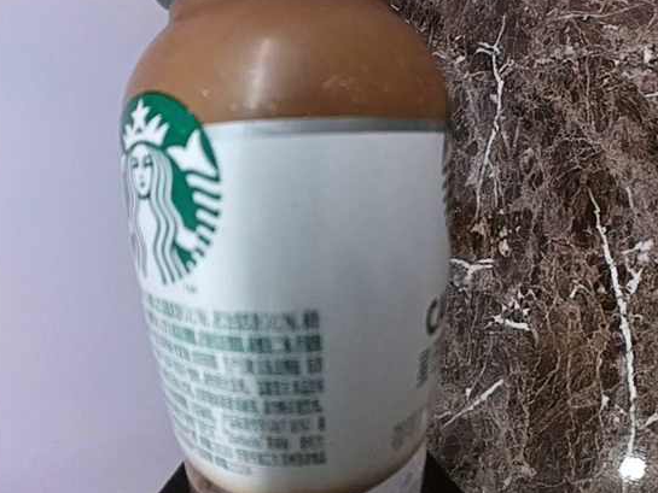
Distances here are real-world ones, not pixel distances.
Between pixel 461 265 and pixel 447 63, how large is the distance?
0.238 metres

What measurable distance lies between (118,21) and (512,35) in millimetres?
562

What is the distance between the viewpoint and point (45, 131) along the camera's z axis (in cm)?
46.6

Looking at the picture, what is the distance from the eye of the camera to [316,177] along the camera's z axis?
39mm

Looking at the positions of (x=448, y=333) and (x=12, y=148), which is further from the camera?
(x=12, y=148)

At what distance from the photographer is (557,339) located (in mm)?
313

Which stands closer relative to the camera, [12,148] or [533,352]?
[533,352]

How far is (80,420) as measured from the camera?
48.0 cm

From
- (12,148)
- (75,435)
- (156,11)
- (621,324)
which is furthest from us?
(156,11)

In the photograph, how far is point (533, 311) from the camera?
336 millimetres

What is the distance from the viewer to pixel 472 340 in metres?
0.384

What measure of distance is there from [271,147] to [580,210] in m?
0.350

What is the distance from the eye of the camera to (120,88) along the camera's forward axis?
0.531 meters

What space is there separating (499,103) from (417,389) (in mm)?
406

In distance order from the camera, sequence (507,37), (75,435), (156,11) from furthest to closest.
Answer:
(156,11), (75,435), (507,37)

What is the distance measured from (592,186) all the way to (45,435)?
71.2 centimetres

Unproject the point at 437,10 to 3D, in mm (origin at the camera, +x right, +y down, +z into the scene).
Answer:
(144, -301, 460)

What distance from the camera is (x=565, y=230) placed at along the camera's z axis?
1.048ft

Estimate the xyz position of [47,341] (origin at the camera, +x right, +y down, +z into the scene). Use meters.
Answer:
(-0.380, 0.133, 0.462)

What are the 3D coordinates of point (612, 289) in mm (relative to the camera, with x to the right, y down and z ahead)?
(228, 36, 279)

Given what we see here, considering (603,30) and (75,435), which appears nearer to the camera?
(603,30)

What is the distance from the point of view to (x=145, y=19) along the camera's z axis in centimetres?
55.1

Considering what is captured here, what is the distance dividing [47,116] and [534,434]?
2.268ft
